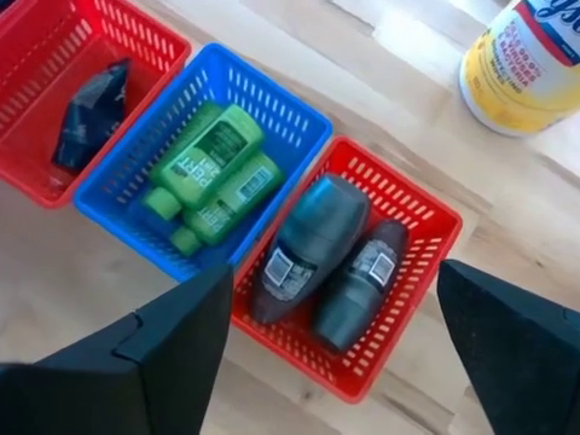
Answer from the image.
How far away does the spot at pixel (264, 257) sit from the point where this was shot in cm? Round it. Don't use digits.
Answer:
Twenty-seven centimetres.
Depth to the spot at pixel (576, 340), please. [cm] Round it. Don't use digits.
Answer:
Six centimetres.
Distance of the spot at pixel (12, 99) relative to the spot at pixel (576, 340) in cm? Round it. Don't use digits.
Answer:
Thirty-eight centimetres.
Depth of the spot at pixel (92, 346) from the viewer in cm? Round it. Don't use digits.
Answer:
Six centimetres.
